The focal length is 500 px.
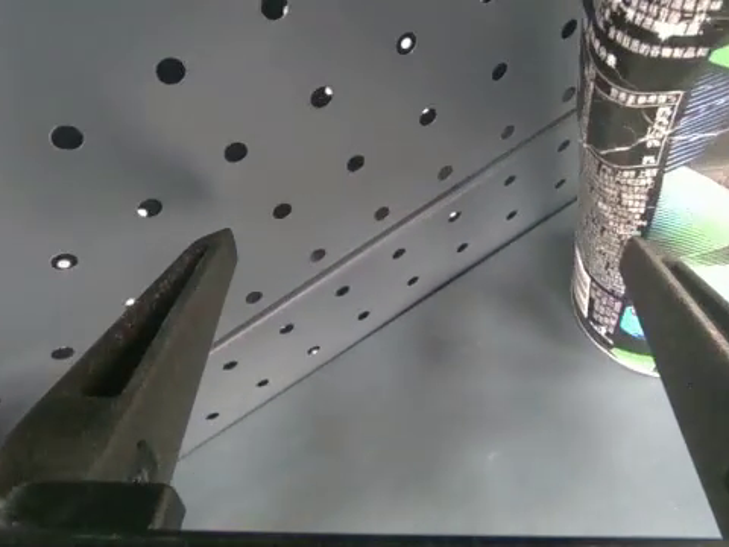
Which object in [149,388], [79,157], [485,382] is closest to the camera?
[149,388]

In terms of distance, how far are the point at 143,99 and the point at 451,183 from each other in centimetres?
9.8

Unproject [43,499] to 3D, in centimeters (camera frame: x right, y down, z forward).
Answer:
(-4.1, 2.9, 6.4)

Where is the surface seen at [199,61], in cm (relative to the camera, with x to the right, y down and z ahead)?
(-3.4, -4.3, 10.3)

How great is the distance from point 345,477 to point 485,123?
5.37 inches

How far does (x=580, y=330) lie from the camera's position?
185mm

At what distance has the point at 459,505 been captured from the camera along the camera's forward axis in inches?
6.71

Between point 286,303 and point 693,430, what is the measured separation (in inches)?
4.85

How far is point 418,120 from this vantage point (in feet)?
0.462

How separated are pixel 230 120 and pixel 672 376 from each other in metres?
0.112

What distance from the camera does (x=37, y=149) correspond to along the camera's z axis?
10.2cm

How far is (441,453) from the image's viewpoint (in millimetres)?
181

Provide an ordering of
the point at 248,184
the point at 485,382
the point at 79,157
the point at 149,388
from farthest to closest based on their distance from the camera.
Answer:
1. the point at 485,382
2. the point at 248,184
3. the point at 79,157
4. the point at 149,388

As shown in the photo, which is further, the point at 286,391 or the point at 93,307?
the point at 286,391

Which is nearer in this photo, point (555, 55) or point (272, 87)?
point (272, 87)

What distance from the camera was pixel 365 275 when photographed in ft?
0.601

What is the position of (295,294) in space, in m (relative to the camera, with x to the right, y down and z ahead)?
(-0.023, 0.007, 0.172)

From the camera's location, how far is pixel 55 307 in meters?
0.131

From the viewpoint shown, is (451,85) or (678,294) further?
(451,85)

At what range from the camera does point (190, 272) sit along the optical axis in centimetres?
11.0

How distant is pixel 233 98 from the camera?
112 mm

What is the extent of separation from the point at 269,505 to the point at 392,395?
63 millimetres
